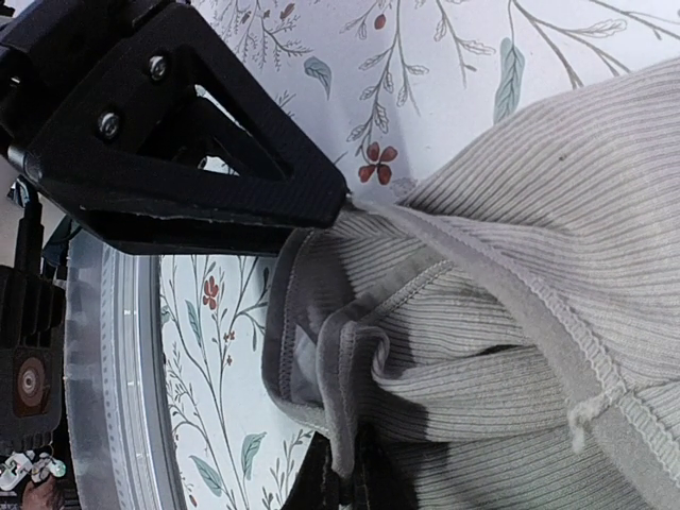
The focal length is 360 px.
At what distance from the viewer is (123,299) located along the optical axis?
26.5 centimetres

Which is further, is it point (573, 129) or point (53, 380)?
point (53, 380)

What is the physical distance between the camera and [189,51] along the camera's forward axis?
0.272ft

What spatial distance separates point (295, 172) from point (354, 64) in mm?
67

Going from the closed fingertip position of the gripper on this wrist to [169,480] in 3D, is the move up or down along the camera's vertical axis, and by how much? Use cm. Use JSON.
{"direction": "down", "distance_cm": 10.7}

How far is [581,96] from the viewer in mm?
64

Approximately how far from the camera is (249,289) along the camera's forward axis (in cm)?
14.5

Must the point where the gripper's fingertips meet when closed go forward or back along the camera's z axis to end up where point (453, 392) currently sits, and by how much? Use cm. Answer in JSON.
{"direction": "back", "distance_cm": 2.4}

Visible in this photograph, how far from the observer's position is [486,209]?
0.075 meters

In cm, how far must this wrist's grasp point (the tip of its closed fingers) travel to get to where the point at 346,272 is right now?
4.7

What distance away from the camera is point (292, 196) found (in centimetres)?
8.7

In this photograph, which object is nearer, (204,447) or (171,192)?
(171,192)

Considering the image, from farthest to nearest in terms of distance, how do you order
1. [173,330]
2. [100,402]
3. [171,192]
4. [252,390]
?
[100,402] → [173,330] → [252,390] → [171,192]

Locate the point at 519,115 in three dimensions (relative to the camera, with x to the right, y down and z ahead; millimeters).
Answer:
(39, -31, 70)

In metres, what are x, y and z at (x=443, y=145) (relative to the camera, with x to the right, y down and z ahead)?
(0.029, -0.030, 0.096)

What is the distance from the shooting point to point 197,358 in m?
0.167

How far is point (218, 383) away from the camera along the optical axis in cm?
15.1

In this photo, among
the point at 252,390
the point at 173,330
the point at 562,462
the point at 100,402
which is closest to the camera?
the point at 562,462

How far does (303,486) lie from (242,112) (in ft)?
0.294

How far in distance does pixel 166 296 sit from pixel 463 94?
0.194 metres

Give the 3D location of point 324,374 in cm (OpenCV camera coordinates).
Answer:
(-0.4, 2.8, 8.0)

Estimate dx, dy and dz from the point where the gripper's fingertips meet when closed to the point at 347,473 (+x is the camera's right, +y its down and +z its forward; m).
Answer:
(0.000, -0.003, -0.023)

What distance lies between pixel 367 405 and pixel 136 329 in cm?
22.3

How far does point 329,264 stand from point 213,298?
0.083 meters

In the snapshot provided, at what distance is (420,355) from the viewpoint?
3.10 inches

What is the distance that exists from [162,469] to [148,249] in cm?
18.6

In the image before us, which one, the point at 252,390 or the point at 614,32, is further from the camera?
the point at 252,390
